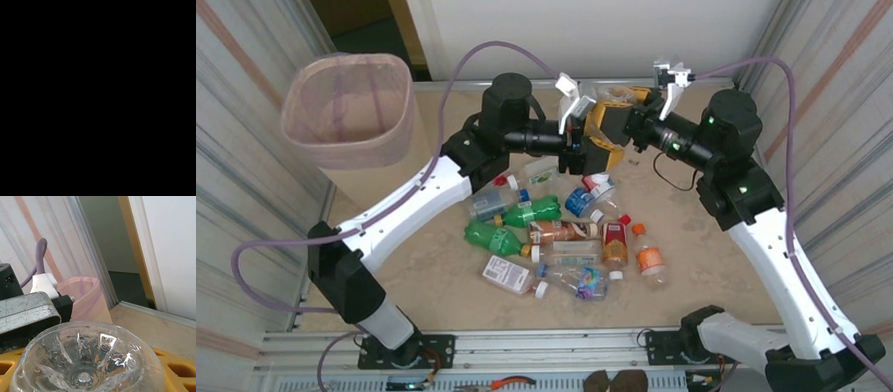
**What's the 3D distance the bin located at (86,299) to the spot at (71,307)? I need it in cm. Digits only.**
40.8

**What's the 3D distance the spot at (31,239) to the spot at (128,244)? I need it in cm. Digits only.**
222.7

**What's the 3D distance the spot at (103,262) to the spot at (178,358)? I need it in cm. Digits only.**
88.0

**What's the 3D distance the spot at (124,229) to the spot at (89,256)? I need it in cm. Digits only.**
194.4

